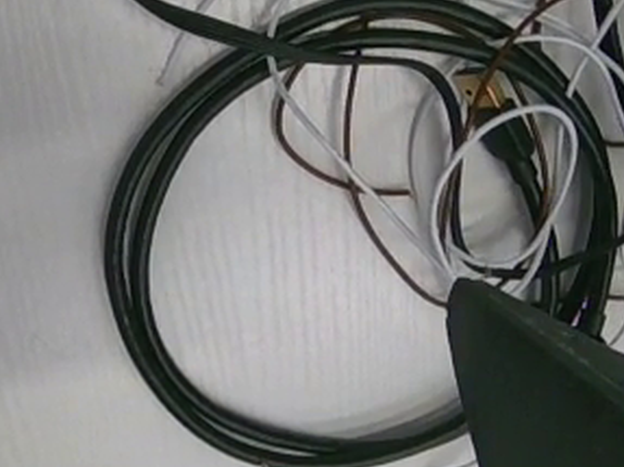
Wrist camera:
1. Tell me which of the point at column 607, row 329 and the point at column 238, row 157 sits nearer to the lens. Answer in a sentence.
That would be the point at column 238, row 157.
2. Distance of the point at column 585, row 287 from camera < 700 millimeters? Return a boolean.
true
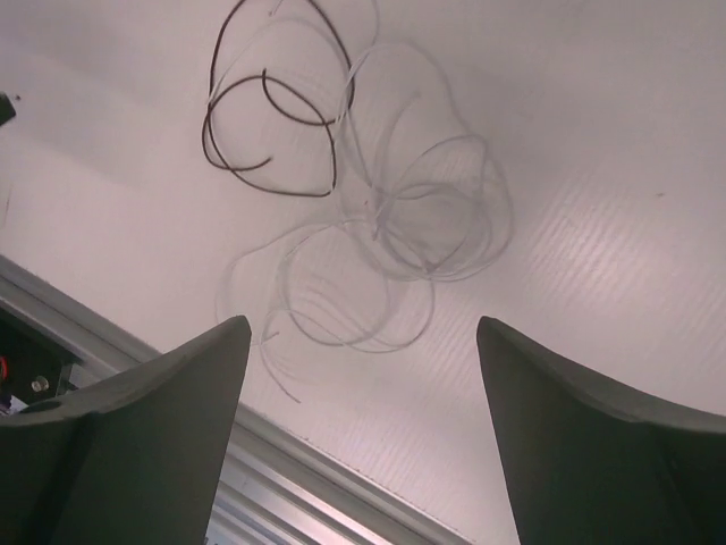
3. Tell me which of the point at column 667, row 123 and the point at column 269, row 484 sits nearer to the lens. Answer in a sentence.
That would be the point at column 667, row 123.
4. Distance of the point at column 238, row 23 from camera < 100 millimeters? Return a boolean.
false
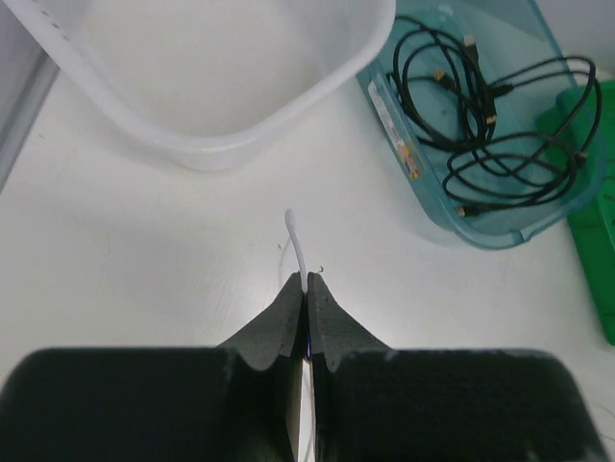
5. Distance of the point at column 234, row 314 from camera < 310 millimeters? Return a boolean.
false
